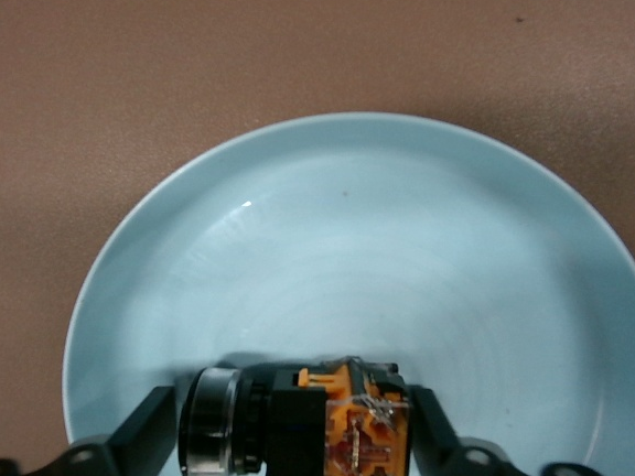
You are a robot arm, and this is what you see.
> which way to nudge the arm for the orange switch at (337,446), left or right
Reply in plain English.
Relative to the gripper, the orange switch at (337,446) is on the right.
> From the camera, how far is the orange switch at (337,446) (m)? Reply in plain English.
The distance between the lens and the orange switch at (337,446) is 0.123 m.
